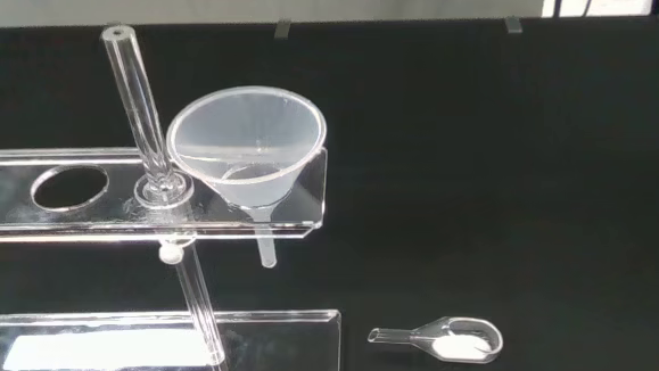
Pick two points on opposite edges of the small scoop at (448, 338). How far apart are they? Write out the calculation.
Physical size ≈ 10.6 cm
Edge pixels: (369, 334), (502, 342)
Size in the image = sqrt((502 - 369)^2 + (342 - 334)^2) = 133 px
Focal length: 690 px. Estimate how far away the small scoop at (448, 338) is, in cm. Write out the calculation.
Distance from the camera = focal length * physical size / size in the image = 690 * 10.6 / 133 = 55.0 cm
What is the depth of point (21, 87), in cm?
83.7
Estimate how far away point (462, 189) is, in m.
0.699
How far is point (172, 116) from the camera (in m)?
0.793
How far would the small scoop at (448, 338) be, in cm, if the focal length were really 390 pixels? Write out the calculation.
Distance from the camera = focal length * physical size / size in the image = 390 * 10.6 / 133 = 31.1 cm
